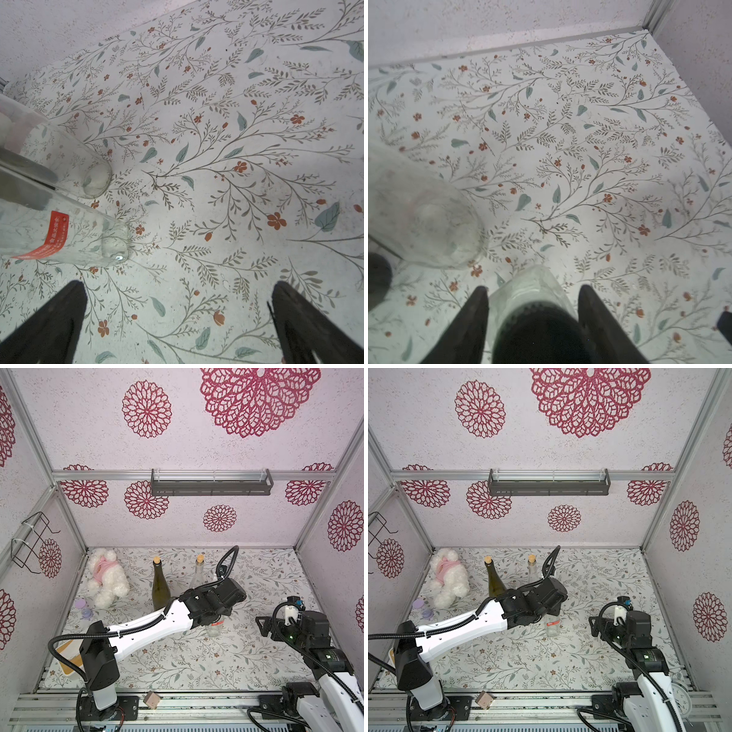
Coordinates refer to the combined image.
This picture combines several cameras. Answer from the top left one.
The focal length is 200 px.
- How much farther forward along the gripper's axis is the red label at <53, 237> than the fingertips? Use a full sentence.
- The fingertips would draw level with the red label at <53, 237> after a forward move of 0.088m.
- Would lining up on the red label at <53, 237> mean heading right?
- no
